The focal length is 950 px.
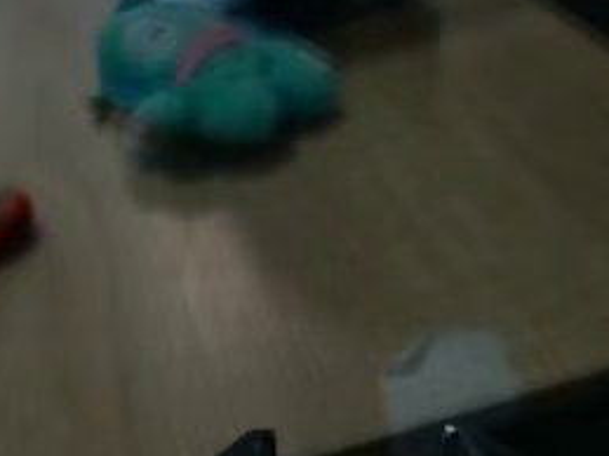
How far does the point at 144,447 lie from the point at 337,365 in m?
0.059

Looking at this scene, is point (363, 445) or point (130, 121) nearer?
point (363, 445)

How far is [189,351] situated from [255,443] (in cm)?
18.0

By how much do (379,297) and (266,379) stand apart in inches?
1.81

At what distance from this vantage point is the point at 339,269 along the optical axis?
30.3 centimetres

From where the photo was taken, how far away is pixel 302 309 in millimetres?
291

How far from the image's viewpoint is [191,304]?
30.1 centimetres

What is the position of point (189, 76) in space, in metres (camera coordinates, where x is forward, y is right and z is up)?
(0.383, -0.046, 0.059)

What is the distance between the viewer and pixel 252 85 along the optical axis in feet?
1.228

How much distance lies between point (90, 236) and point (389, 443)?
0.155m

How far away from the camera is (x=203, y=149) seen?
0.386 metres

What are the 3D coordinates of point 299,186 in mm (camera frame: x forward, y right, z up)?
(350, -2, 14)

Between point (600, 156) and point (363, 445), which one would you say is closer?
point (363, 445)

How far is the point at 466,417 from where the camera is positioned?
0.242 metres

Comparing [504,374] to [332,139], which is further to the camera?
[332,139]

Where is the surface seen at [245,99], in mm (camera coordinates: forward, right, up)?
(372, -23, 49)

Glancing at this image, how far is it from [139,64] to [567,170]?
177 mm

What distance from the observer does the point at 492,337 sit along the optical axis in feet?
0.868

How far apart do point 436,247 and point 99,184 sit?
0.146 meters

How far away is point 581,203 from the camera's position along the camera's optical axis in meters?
0.309

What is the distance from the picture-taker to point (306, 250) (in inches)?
12.42
